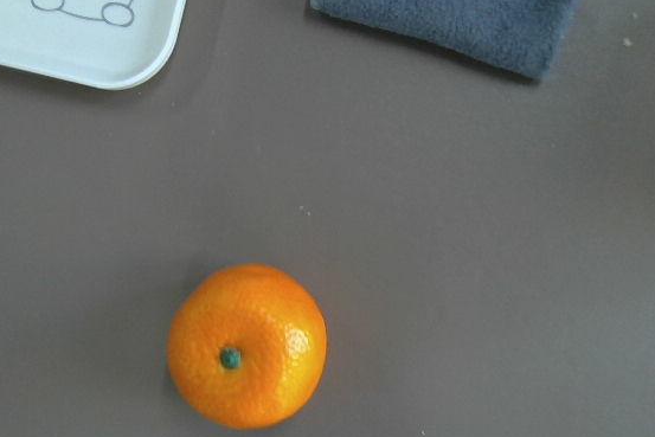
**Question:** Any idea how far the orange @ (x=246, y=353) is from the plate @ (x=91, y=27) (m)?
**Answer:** It's about 0.197 m.

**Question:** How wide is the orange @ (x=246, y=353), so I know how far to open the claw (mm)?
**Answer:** I'd put it at 72 mm.

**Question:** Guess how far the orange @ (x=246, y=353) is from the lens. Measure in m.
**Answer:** 0.232 m.

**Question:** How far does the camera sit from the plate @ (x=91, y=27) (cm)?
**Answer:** 29.4 cm or so.

